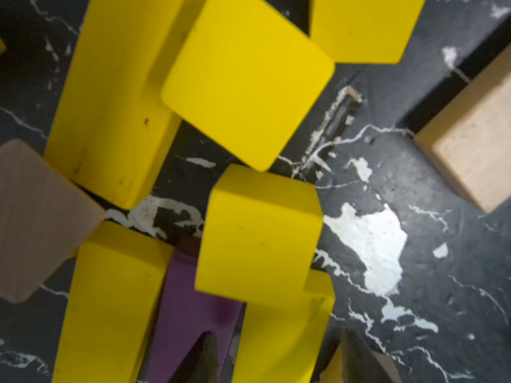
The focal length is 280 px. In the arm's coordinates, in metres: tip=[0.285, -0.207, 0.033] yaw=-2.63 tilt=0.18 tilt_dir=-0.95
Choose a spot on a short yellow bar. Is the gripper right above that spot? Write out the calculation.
Short yellow bar: pixel (281, 360)
Going straight down, the gripper lands at: (282, 331)
Error right in the picture ≈ -0.001 m
Error up in the picture ≈ -0.013 m
Picture right, in the arm's axes = (cos(yaw), sin(yaw)) = (cos(-2.63), sin(-2.63)) = (-0.872, -0.490)
Picture up, in the arm's axes = (-sin(yaw), cos(yaw)) = (0.490, -0.872)
Move = error right * picture right + error up * picture up = -0.001 * (-0.872, -0.490) + (-0.013) * (0.490, -0.872) = (-0.005, 0.012) m
Goal = tip + move = (0.285, -0.207) + (-0.005, 0.012) = (0.280, -0.195) m
Distance to move = sqrt((-0.005)^2 + 0.012^2) = 0.013 m
Lined up (within 0.02 m)? 0.013 < 0.02, so yes
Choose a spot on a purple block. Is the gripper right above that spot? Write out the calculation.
Purple block: pixel (189, 312)
Going straight down, the gripper lands at: (282, 331)
Error right in the picture ≈ -0.034 m
Error up in the picture ≈ 0.007 m
Picture right, in the arm's axes = (cos(yaw), sin(yaw)) = (cos(-2.63), sin(-2.63)) = (-0.872, -0.490)
Picture up, in the arm's axes = (-sin(yaw), cos(yaw)) = (0.490, -0.872)
Move = error right * picture right + error up * picture up = -0.034 * (-0.872, -0.490) + 0.007 * (0.490, -0.872) = (0.033, 0.011) m
Goal = tip + move = (0.285, -0.207) + (0.033, 0.011) = (0.318, -0.196) m
Distance to move = sqrt(0.033^2 + 0.011^2) = 0.035 m
Lined up (within 0.02 m)? 0.035 >= 0.02, so no
